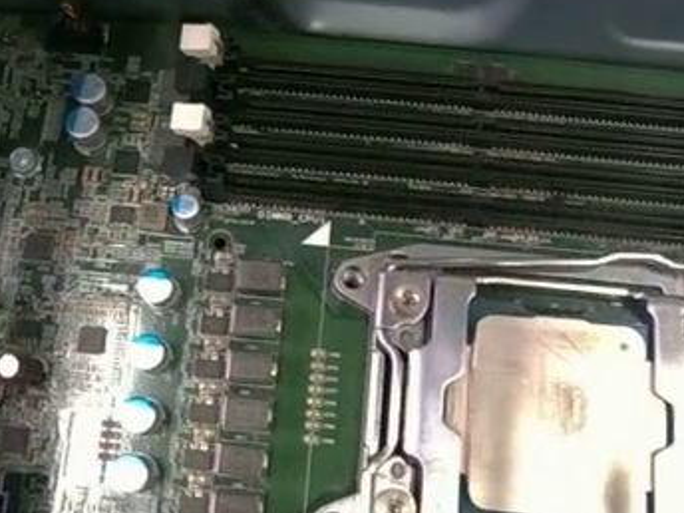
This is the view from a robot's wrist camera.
**Question:** Point column 211, row 259 to point column 581, row 335, how far in mm?
**Answer:** As the crow flies, point column 211, row 259 to point column 581, row 335 is 86 mm.

**Question:** How far is point column 92, row 158 from me, looking through this camera in mm?
**Answer:** Point column 92, row 158 lies at roughly 190 mm from the camera.

**Question:** How far apart, point to point, are point column 472, row 424 and point column 247, row 366 in mm?
**Answer:** The direct distance between point column 472, row 424 and point column 247, row 366 works out to 51 mm.

**Question:** distance from camera to point column 211, row 259 in mm?
**Answer:** From the viewpoint of this photo, point column 211, row 259 is 185 mm away.

